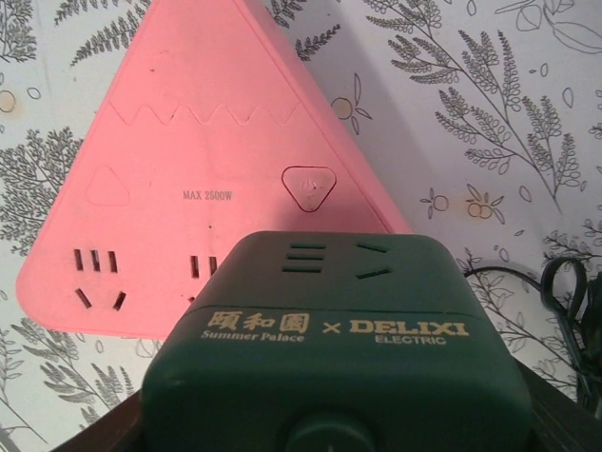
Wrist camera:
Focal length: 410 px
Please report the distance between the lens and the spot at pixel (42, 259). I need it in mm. 143 millimetres
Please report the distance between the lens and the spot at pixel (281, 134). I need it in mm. 123 millimetres
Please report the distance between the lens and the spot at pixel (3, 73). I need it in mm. 181 millimetres
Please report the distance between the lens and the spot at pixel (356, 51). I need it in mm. 152 millimetres
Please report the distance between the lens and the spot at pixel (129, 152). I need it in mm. 130 millimetres
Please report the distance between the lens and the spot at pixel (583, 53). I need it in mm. 137 millimetres
